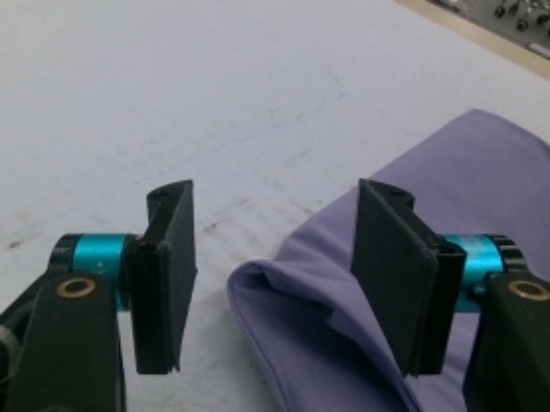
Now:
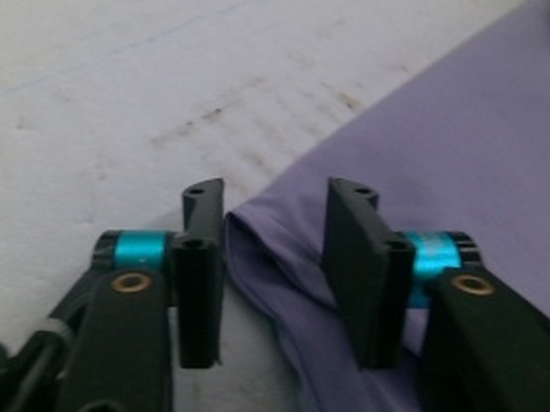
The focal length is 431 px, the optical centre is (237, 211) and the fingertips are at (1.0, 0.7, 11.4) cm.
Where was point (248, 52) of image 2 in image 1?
[234, 179]
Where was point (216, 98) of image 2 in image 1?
[212, 215]
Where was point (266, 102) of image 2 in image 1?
[249, 217]
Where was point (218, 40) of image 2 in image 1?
[212, 171]
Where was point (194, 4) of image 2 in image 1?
[193, 144]
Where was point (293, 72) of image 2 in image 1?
[269, 193]
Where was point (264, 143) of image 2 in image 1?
[249, 249]
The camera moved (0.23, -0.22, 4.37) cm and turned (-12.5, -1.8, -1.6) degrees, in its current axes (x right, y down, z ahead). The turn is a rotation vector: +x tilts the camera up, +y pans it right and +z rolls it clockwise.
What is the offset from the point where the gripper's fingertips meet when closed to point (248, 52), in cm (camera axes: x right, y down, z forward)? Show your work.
Same point in image 1: (234, 179)
Lens distortion: small
Without the rotation = (234, 179) rotated by (12.5, 1.8, 1.6) degrees = (250, 81)
Parallax in y = 81 - 52 = 29 px
Pixels from centre = 81 - 211 = -130 px
Depth = (focal length × move down - pixels from centre × move ahead) / parallax = (431 × (-0.22) - (-130) × 4.37) / 29 = (-94.82 - (-568.1)) / 29 = 473.28 / 29 = 16.3 cm
Right of the camera = (x - centre x) × depth / focal length = (248 - 237) × 16.3 / 431 = 0.4 cm
Down from the camera = (y - centre y) × depth / focal length = (52 - 211) × 16.3 / 431 = -6.0 cm
Offset = (right, down, depth) - fingertips = (0.4, -6.0, 16.3) - (1.0, 0.7, 11.4) = (-0.6, -6.7, 4.9) cm
Between the fingers? no
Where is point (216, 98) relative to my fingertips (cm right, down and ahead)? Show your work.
Same point in image 1: (212, 215)
Lens distortion: small
Without the rotation = (212, 215) rotated by (12.5, 1.8, 1.6) degrees = (226, 119)
Parallax in y = 119 - 98 = 21 px
Pixels from centre = 119 - 211 = -92 px
Depth = (focal length × move down - pixels from centre × move ahead) / parallax = (431 × (-0.22) - (-92) × 4.37) / 21 = (-94.82 - (-402.04)) / 21 = 307.22 / 21 = 14.6 cm
Right of the camera = (x - centre x) × depth / focal length = (216 - 237) × 14.6 / 431 = -0.7 cm
Down from the camera = (y - centre y) × depth / focal length = (98 - 211) × 14.6 / 431 = -3.8 cm
Offset = (right, down, depth) - fingertips = (-0.7, -3.8, 14.6) - (1.0, 0.7, 11.4) = (-1.7, -4.5, 3.2) cm
Between the fingers? no
